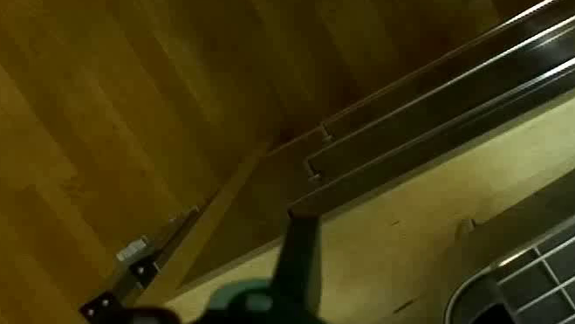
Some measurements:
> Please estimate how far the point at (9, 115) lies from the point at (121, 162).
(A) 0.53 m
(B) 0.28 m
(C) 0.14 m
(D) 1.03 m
(B) 0.28 m
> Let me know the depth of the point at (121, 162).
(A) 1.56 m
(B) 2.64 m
(A) 1.56 m
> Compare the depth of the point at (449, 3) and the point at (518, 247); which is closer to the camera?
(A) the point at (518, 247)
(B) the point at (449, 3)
(A) the point at (518, 247)
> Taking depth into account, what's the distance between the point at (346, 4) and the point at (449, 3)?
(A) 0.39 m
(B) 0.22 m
(B) 0.22 m
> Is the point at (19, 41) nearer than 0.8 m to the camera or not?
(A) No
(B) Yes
(A) No
